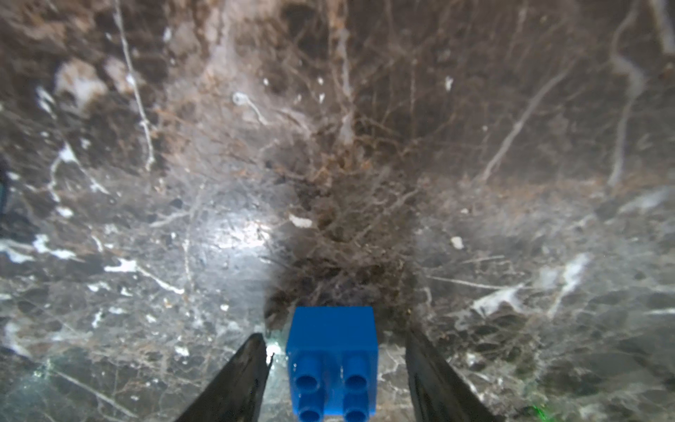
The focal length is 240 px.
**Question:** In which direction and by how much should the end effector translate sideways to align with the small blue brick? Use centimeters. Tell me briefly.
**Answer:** From here, 0.2 centimetres to the left.

